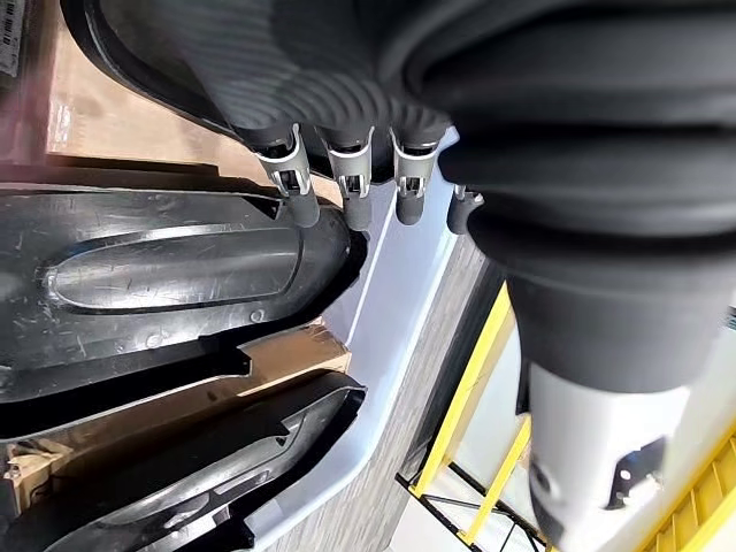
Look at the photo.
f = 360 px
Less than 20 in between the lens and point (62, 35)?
Yes
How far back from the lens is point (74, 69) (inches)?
7.4 in
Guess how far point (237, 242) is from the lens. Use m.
0.306 m
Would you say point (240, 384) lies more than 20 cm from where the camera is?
Yes
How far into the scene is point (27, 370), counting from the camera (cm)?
21.5 cm
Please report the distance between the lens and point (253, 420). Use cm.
31.5 cm
